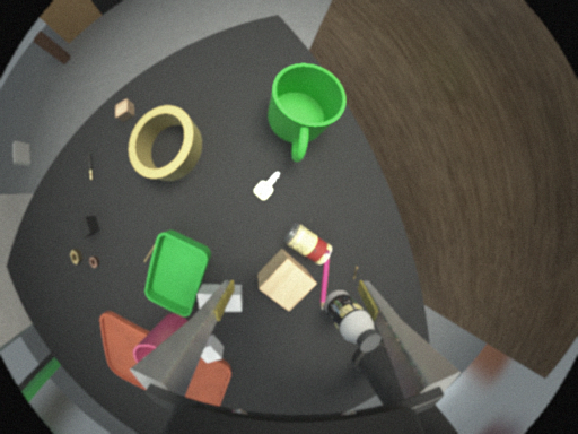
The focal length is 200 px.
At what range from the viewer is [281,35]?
0.838ft

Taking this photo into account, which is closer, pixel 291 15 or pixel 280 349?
pixel 280 349

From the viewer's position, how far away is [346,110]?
28.9 centimetres

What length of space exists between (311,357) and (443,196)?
0.438m

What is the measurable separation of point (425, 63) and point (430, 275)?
58.2 centimetres

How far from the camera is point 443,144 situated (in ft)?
0.917

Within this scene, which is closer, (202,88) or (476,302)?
(202,88)

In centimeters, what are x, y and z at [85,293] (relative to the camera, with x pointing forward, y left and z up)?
(23.0, 41.8, -15.6)

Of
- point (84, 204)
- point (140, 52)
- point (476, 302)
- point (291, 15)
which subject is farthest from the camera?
point (291, 15)

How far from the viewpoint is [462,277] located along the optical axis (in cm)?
36.5

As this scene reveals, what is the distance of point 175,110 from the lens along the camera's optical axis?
0.660 ft

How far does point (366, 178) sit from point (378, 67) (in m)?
0.255

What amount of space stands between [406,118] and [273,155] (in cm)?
29.7

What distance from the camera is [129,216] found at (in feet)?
0.801

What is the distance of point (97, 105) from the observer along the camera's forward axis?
0.727 m

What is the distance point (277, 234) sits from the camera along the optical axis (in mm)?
288

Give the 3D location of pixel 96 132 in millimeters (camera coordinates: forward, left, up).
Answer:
(214, 347, 152)
